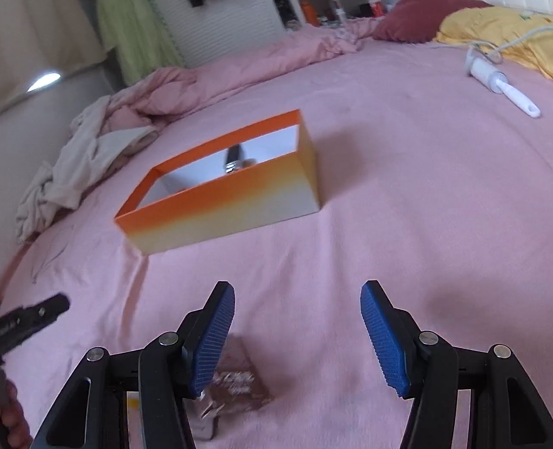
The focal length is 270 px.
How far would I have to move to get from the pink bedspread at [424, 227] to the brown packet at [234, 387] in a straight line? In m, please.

about 0.172 metres

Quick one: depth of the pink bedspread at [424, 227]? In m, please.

about 0.177 metres

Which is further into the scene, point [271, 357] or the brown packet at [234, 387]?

point [271, 357]

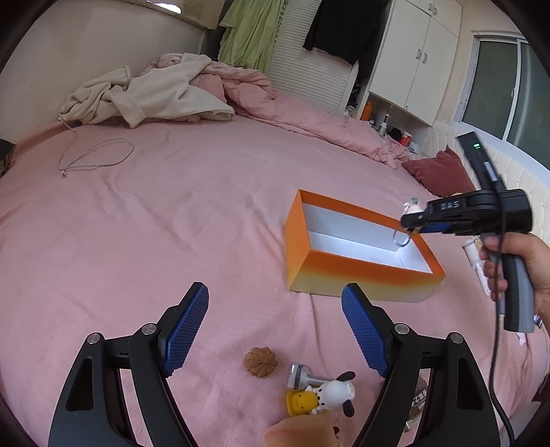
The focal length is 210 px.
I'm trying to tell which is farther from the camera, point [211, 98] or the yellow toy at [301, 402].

point [211, 98]

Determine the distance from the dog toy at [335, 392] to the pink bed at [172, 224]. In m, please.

about 0.264 metres

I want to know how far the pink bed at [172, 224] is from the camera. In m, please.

about 0.262 metres

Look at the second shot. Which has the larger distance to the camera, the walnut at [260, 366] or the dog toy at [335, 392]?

the walnut

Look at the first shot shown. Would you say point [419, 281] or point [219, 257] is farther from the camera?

point [219, 257]

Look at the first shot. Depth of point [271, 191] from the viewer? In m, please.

about 0.231 metres

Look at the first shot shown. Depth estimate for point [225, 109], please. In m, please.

about 0.739 metres

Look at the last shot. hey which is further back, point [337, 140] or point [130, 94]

point [337, 140]

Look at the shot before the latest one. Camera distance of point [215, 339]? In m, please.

about 0.087 metres

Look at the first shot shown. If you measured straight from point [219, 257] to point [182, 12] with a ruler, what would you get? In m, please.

about 1.612 metres

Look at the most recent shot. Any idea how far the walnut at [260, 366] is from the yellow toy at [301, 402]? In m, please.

about 0.045 metres

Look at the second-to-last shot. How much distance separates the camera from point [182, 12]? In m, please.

about 1.108 metres

